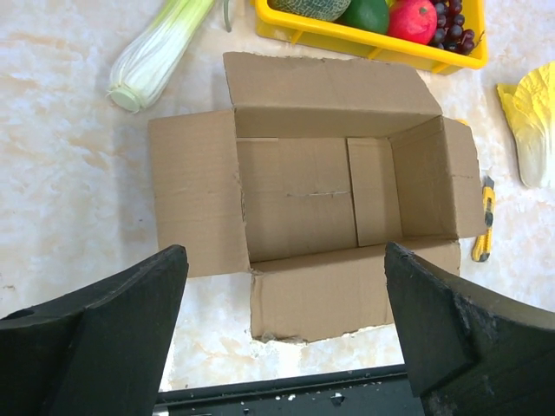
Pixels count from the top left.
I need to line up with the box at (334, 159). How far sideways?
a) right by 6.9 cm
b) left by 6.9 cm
a
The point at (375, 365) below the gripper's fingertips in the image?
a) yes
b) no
a
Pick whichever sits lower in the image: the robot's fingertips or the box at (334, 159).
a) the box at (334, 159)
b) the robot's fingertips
b
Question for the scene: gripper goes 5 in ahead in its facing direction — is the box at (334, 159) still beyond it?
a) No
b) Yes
b
